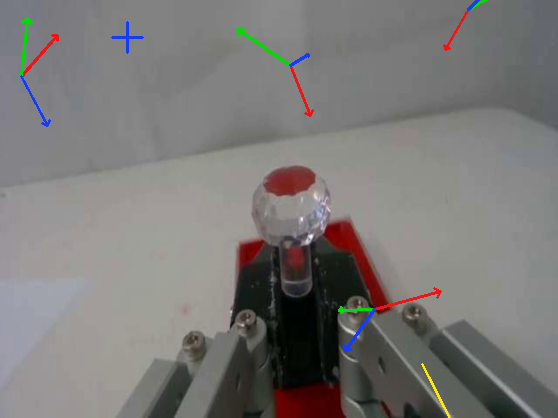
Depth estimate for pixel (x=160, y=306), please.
0.224 m.
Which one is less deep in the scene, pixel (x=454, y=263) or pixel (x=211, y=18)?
Pixel (x=454, y=263).
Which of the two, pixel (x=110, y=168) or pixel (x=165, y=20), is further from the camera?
Pixel (x=110, y=168).
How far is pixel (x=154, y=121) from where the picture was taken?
0.411 m.
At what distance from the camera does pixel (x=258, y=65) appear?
0.377 m.
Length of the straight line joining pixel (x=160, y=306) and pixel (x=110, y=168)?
0.296 m.
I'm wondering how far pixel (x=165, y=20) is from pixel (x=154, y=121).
0.107 m.
